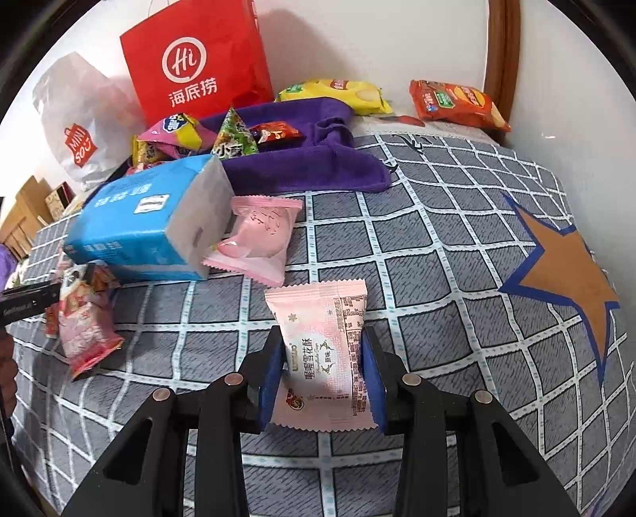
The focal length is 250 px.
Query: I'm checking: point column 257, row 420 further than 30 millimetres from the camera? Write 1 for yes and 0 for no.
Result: 1
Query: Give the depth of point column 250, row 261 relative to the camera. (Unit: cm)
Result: I'd estimate 14.0 centimetres.
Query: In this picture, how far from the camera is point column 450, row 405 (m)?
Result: 0.065 metres from the camera.
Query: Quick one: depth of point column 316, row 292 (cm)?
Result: Its depth is about 11.7 centimetres.
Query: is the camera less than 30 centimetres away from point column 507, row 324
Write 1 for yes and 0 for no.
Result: 1
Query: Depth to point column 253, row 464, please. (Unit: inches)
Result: Somewhere near 3.3 inches.
